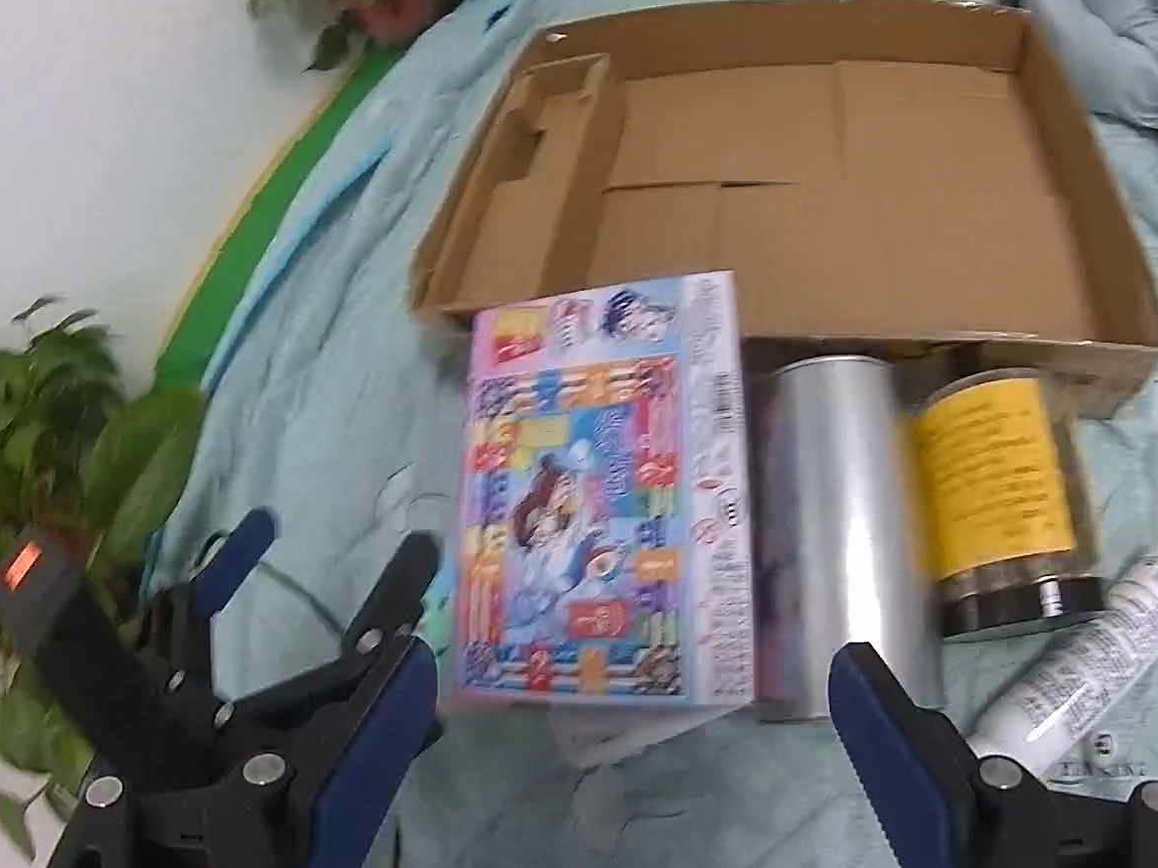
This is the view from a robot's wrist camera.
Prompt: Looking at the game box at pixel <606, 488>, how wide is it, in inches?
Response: 4.7 inches

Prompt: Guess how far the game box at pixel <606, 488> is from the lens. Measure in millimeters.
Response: 240 millimeters

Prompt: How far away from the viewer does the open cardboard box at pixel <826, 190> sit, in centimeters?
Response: 38.8 centimeters

